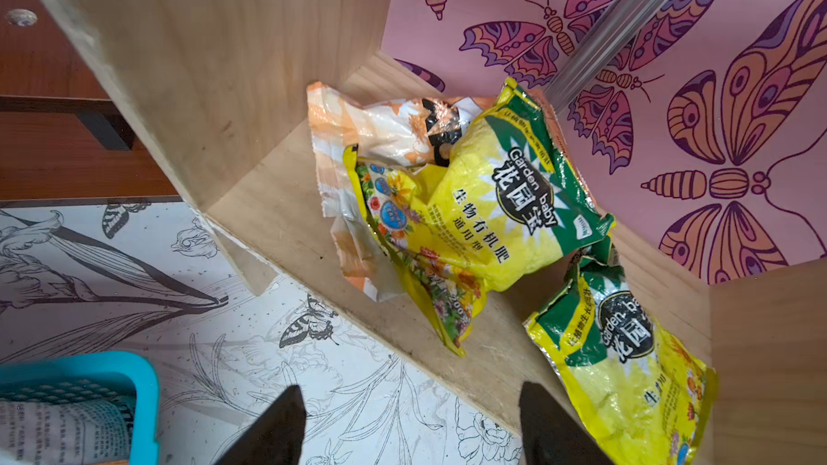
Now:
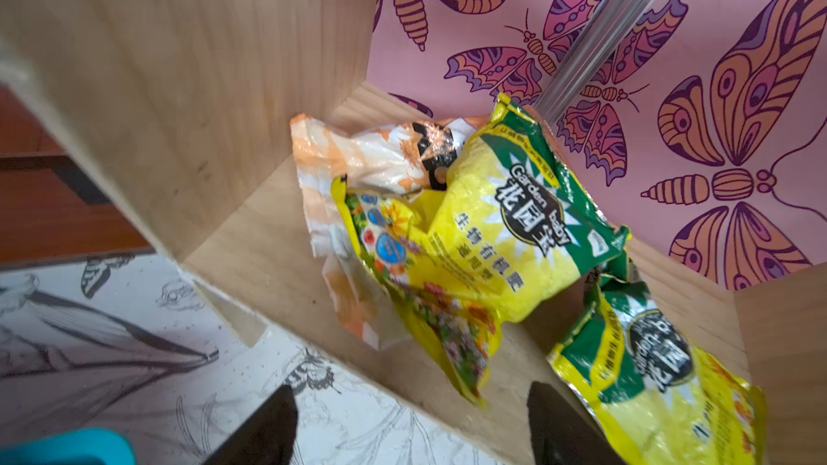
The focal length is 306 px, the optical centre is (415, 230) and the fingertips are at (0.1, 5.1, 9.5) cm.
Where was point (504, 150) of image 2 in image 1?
[506, 133]
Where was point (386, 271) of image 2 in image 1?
[387, 235]
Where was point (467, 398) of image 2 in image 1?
[449, 348]
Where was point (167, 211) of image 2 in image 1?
[195, 165]
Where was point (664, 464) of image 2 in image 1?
[614, 420]
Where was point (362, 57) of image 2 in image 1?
[379, 24]
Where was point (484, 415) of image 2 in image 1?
[464, 369]
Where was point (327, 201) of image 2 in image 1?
[337, 167]
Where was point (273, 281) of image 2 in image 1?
[285, 235]
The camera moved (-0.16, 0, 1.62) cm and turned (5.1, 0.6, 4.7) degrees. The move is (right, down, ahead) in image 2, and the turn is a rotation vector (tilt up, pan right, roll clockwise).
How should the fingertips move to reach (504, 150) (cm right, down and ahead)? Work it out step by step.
Match in image 1: (506, 133)
Lens distortion: small
Without the rotation = (506, 133) rotated by (-5.1, -0.6, -4.7) degrees = (493, 156)
Parallax in x = 493 - 504 = -11 px
Pixels from centre = 493 - 415 = 78 px
Depth = (focal length · move right - pixels from centre · move ahead) / parallax = (306 · (-0.16) - 78 · 1.62) / (-11) = (-48.96 - 126.36) / (-11) = -175.32 / (-11) = 15.9 cm
Right of the camera ≈ 4.7 cm
Down from the camera ≈ -3.8 cm
From the fingertips = (right, down, depth) - fingertips = (4.7, -3.8, 15.9) - (0.1, 5.1, 9.5) = (4.6, -8.9, 6.4) cm
Between the fingers? no
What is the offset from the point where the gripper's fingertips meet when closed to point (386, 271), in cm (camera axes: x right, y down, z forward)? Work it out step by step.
Match in image 1: (387, 235)
Lens distortion: small
Without the rotation = (387, 235) rotated by (-5.1, -0.6, -4.7) degrees = (385, 265)
Parallax in y = 265 - 271 = -6 px, too small to triangulate
Depth ≈ 12.5 cm
Right of the camera = (x - centre x) · depth / focal length = (386 - 415) · 12.5 / 306 = -1.2 cm
Down from the camera = (y - centre y) · depth / focal length = (271 - 230) · 12.5 / 306 = 1.7 cm
From the fingertips = (right, down, depth) - fingertips = (-1.2, 1.7, 12.5) - (0.1, 5.1, 9.5) = (-1.3, -3.4, 3.0) cm
Between the fingers? no
